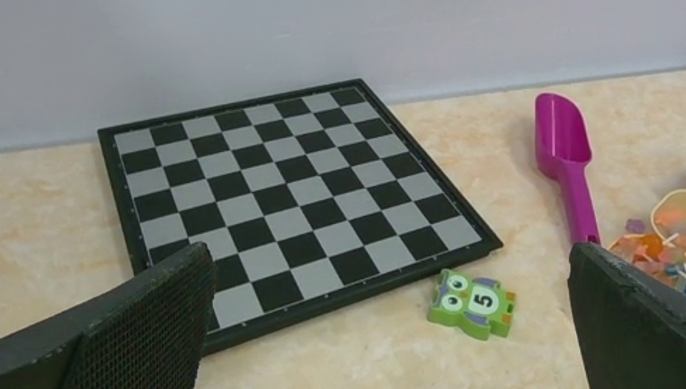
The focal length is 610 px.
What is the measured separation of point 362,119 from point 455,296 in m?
0.27

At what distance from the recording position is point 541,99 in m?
0.69

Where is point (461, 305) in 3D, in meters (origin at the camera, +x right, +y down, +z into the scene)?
(0.102, 0.094, 0.516)

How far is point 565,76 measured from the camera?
33.58 inches

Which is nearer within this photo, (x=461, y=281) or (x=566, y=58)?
(x=461, y=281)

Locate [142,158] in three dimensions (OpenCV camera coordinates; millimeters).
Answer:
(-205, -38, 646)

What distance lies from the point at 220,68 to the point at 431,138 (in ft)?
0.85

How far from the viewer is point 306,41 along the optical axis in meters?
0.72

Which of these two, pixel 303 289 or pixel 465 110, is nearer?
pixel 303 289

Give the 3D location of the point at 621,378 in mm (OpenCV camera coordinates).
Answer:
(53, 35, 112)

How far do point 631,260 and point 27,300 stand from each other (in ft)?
1.71

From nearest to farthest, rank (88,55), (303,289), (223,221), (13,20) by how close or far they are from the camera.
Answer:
(303,289) → (223,221) → (13,20) → (88,55)

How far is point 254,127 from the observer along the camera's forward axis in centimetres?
69.2

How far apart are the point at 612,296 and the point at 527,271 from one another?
1.553 ft

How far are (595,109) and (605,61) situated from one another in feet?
0.38

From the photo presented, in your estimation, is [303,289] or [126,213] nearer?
[303,289]

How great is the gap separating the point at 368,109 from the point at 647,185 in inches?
13.16

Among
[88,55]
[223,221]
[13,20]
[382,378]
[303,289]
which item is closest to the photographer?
[382,378]

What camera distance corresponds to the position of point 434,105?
77.3 cm

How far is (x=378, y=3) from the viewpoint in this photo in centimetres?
70.6

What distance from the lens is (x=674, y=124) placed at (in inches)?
29.93

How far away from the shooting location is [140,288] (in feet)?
0.38

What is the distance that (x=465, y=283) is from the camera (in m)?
0.53
